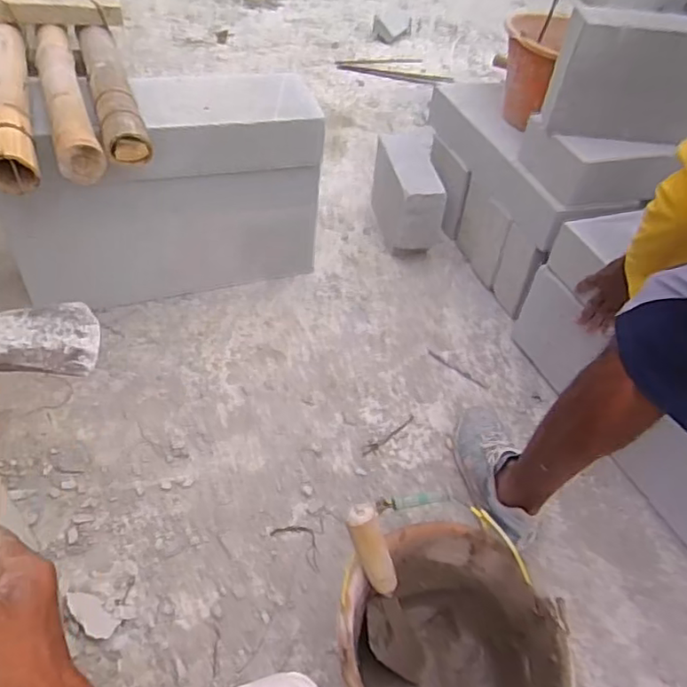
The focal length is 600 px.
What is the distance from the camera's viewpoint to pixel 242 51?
2.608 m

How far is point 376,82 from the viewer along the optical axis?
247.0 centimetres

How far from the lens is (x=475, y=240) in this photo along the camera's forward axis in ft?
4.961

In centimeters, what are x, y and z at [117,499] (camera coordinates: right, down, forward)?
(-36.8, 25.5, 99.7)

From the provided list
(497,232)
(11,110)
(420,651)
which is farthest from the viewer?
(497,232)

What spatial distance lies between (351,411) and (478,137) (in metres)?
0.774

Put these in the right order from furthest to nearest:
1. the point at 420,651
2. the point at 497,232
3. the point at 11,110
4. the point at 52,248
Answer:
1. the point at 497,232
2. the point at 52,248
3. the point at 11,110
4. the point at 420,651

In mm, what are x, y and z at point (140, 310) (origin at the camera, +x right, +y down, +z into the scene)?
(-442, -73, 1339)

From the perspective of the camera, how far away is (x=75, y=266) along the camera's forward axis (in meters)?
1.231

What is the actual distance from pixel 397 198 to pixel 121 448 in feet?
2.726

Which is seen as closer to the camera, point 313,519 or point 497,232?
point 313,519

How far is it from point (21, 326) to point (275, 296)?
0.950 m

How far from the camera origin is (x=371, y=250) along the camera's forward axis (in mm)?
1581

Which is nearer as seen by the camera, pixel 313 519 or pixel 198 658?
pixel 198 658

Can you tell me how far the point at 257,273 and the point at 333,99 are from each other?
1.176m

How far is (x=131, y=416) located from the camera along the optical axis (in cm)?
111.7

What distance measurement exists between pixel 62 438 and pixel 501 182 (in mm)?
1053

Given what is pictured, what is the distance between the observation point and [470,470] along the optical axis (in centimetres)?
105.0

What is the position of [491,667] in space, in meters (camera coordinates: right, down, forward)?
(0.202, 0.441, 0.811)

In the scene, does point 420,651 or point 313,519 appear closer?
point 420,651

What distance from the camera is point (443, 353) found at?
1.310 m

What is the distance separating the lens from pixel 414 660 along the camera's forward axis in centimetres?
81.8

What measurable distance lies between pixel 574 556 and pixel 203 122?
996mm
